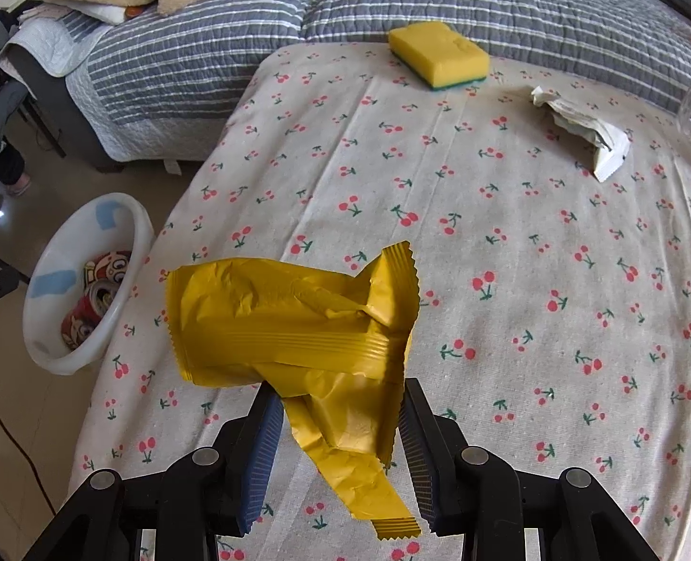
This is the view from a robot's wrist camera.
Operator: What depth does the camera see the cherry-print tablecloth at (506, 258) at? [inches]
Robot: 7.5 inches.
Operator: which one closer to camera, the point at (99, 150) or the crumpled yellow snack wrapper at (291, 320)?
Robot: The crumpled yellow snack wrapper at (291, 320).
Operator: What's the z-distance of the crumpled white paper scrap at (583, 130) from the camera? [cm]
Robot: 19.5 centimeters.
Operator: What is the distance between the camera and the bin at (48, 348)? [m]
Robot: 0.249 meters.
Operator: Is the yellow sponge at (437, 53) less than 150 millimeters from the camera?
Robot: No.
